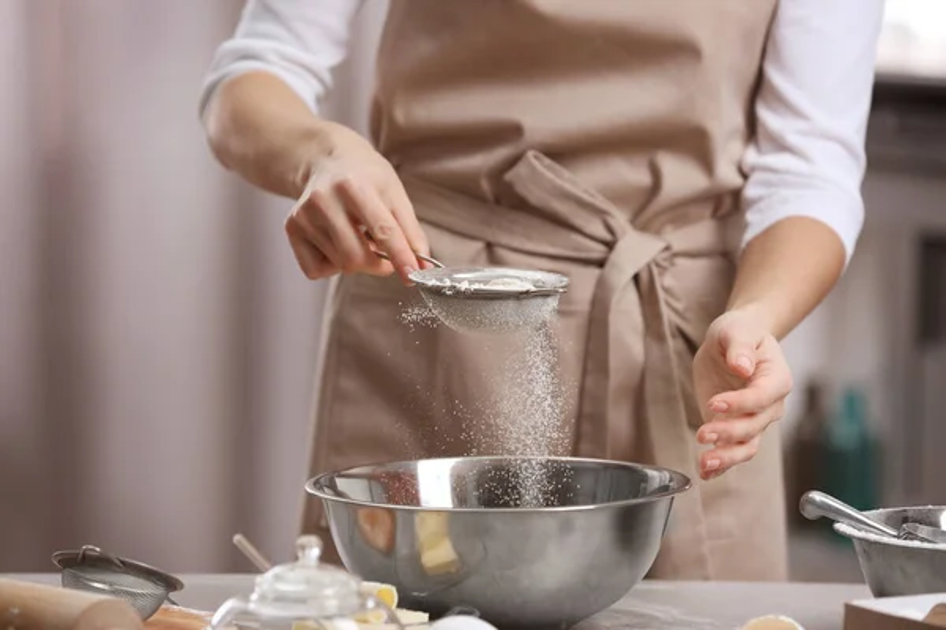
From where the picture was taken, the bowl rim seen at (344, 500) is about 1.459 m away.
